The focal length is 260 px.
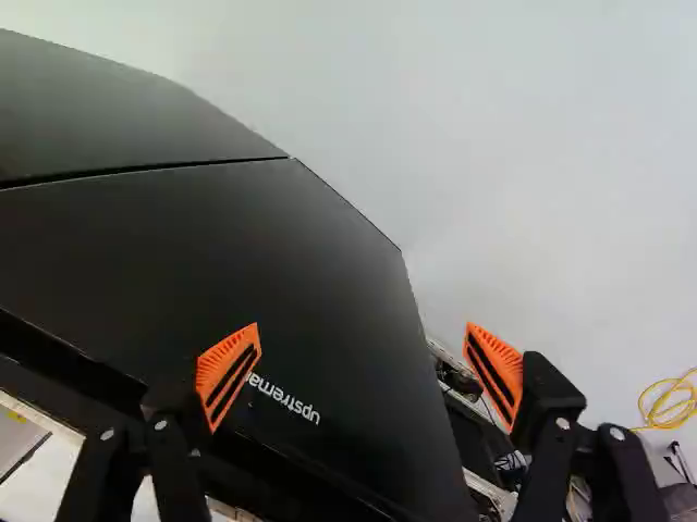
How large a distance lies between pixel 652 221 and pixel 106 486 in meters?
1.311

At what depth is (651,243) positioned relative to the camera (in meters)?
0.853

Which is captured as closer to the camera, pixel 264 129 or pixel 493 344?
pixel 493 344

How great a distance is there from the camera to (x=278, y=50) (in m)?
0.690

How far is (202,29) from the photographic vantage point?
0.676 m

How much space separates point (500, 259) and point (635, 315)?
1.923 feet

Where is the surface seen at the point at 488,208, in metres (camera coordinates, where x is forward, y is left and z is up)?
(0.825, -0.413, 0.209)

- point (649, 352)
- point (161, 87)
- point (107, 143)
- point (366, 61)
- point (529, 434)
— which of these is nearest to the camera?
point (529, 434)

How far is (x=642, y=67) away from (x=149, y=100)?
119.1 cm

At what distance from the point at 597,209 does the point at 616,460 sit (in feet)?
3.351

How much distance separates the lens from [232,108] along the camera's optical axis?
0.750 m

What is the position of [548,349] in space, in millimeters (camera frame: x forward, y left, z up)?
(1015, -746, -300)

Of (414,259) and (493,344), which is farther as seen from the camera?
(414,259)

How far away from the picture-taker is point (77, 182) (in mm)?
210

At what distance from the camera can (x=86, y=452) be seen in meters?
0.091

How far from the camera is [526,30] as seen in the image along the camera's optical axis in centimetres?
64.7

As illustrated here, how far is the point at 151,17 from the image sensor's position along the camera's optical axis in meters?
0.667

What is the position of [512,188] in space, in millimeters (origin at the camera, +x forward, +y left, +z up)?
(801, -476, 264)

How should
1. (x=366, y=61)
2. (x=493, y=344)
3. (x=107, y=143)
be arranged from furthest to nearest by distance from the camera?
(x=366, y=61), (x=107, y=143), (x=493, y=344)

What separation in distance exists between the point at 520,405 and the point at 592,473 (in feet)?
0.115

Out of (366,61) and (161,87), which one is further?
(366,61)

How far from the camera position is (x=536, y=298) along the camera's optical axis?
935mm

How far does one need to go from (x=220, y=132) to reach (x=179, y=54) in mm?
399
